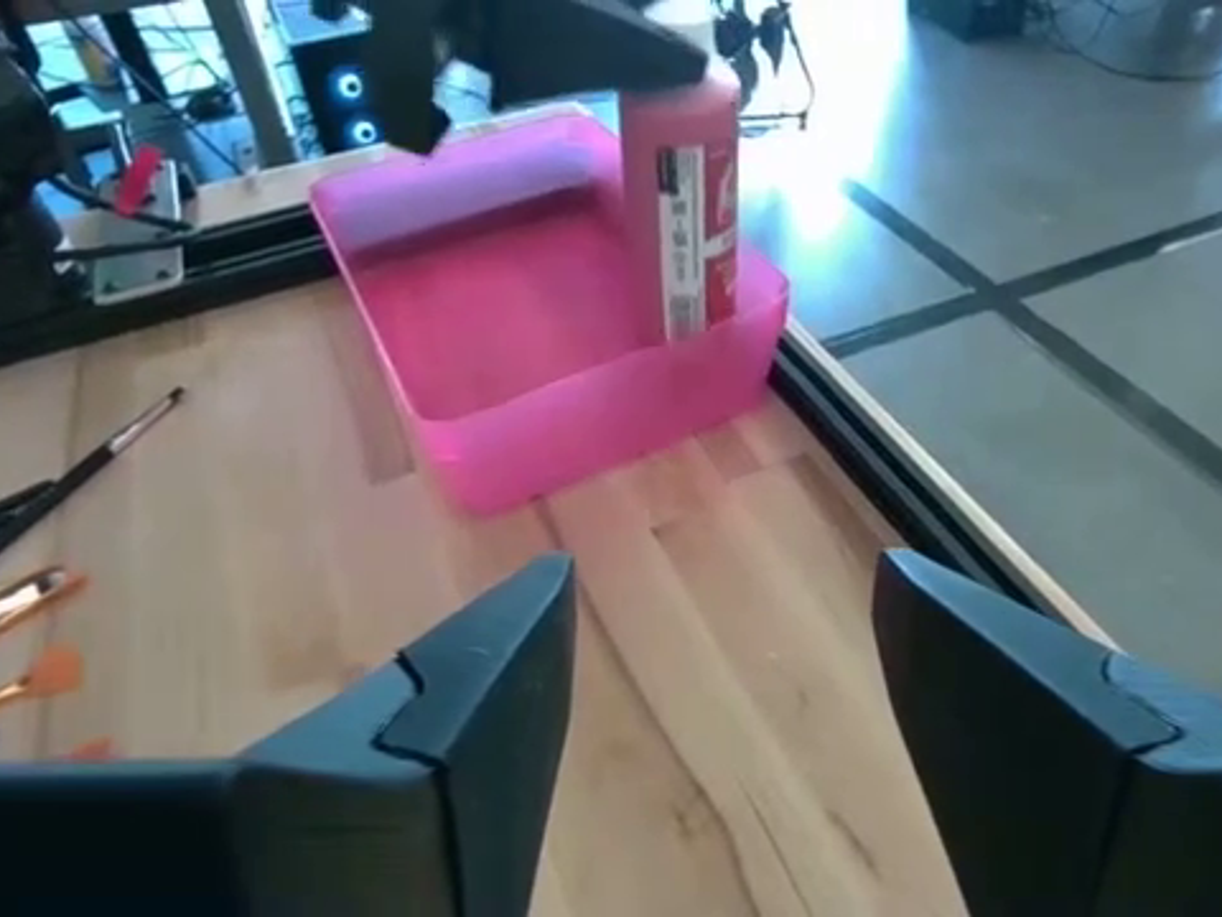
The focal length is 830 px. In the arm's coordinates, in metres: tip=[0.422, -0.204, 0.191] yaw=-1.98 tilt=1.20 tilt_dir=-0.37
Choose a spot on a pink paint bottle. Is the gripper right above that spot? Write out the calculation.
Pink paint bottle: pixel (678, 126)
Going straight down, the gripper lands: below the picture
Gap right in the picture ~ -0.009 m
Gap up in the picture ~ 0.255 m
Picture right, in the arm's axes = (cos(yaw), sin(yaw)) = (cos(-1.98), sin(-1.98)) = (-0.398, -0.917)
Picture up, in the arm's axes = (-sin(yaw), cos(yaw)) = (0.917, -0.398)
Move = gap right * picture right + gap up * picture up = -0.009 * (-0.398, -0.917) + 0.255 * (0.917, -0.398) = (0.237, -0.093) m
Target = tip + move = (0.422, -0.204) + (0.237, -0.093) = (0.659, -0.297) m
Distance to move = sqrt(0.237**2 + (-0.093)**2) = 0.255 m
Lined up (within 0.02 m)? 0.255 >= 0.02, so no
